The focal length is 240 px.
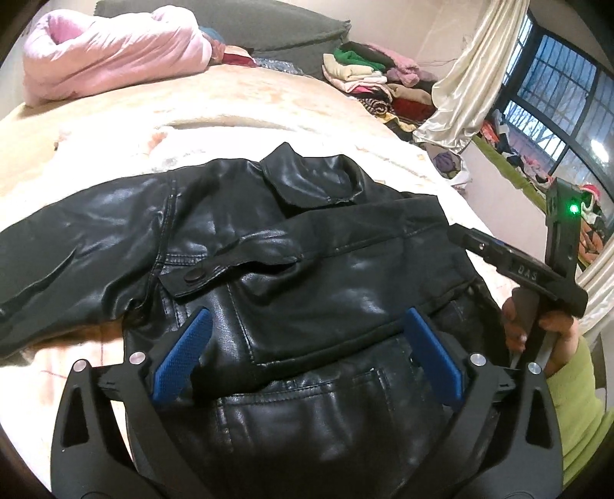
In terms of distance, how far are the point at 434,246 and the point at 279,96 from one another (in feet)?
2.459

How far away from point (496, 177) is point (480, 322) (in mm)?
1760

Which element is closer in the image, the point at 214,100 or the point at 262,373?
the point at 262,373

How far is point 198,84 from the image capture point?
24.95 inches

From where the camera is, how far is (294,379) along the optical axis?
149 millimetres

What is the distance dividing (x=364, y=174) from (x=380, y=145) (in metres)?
0.360

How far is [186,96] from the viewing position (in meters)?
0.511

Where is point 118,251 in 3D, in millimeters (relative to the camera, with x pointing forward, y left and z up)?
(146, 150, -6)

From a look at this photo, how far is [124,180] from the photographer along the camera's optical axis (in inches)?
7.83

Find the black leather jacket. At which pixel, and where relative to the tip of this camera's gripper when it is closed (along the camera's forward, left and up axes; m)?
[269, 246], offset (0.064, 0.031, 0.033)

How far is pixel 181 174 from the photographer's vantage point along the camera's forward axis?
22.7 centimetres

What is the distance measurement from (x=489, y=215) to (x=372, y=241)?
70.97 inches

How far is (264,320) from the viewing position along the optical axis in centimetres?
15.4

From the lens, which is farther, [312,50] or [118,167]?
[312,50]

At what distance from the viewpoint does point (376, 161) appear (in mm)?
536

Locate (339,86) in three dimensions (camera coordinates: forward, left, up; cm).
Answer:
(141.9, -24.1, 113.3)

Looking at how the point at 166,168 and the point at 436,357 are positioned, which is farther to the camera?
the point at 166,168

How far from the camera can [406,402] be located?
155 millimetres
